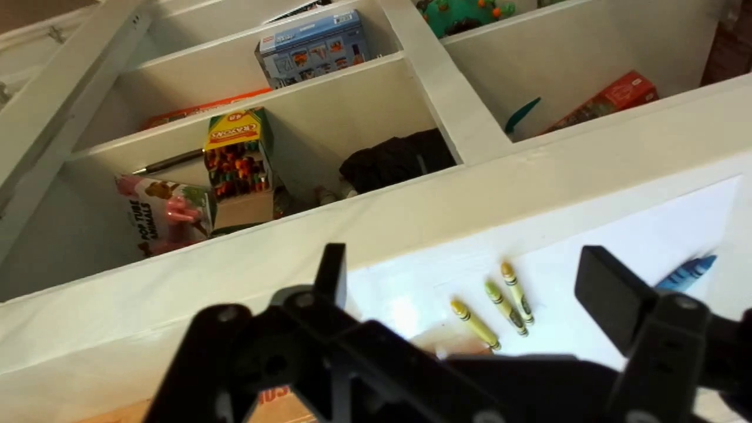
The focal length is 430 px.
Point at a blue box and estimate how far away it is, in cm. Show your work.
Pixel: (316, 56)
Endpoints: (261, 65), (364, 33)
Size in the image = √((364 - 261)² + (65 - 33)²) = 108 px
Real size ≈ 19.7 cm
Distance from the camera = focal length × real size / size in the image = 430 × 19.7 / 108 = 78.4 cm
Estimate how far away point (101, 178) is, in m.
0.64
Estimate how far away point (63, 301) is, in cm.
32.6
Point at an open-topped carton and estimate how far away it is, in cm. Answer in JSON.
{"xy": [235, 128], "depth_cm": 56.8}
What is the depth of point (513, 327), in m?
0.35
